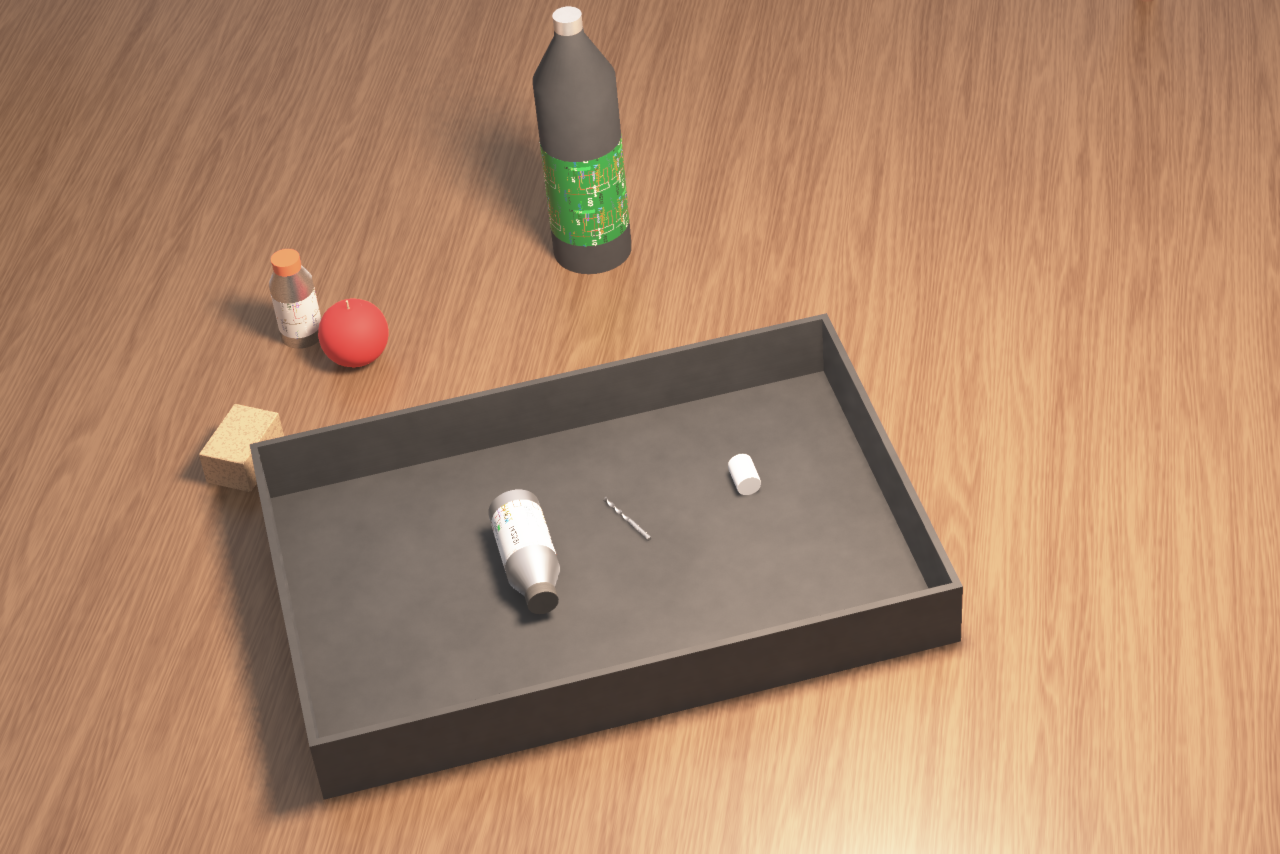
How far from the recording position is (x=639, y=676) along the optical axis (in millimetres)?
2080

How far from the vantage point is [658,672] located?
2.083 metres

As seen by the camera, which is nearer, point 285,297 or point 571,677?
point 571,677

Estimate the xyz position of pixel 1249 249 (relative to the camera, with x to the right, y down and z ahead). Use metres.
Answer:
(0.662, -0.193, 2.538)

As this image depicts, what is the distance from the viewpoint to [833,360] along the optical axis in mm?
2384

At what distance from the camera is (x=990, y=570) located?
222.5 cm

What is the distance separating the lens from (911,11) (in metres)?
2.915

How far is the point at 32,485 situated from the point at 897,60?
1152mm

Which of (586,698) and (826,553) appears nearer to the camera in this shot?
(586,698)

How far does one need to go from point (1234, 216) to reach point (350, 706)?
44.45 inches

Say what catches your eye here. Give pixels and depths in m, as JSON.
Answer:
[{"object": "box", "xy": [234, 446], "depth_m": 2.365}, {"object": "bottle", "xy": [294, 300], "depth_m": 2.486}]

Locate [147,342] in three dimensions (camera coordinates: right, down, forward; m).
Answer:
(-0.539, -0.093, 2.557)

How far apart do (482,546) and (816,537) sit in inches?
12.87

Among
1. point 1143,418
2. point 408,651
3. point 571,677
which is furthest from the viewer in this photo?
point 1143,418

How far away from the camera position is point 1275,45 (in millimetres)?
2808

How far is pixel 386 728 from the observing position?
2.041m

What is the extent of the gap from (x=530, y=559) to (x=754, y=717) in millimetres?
265

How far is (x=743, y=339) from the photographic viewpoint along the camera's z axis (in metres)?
2.383
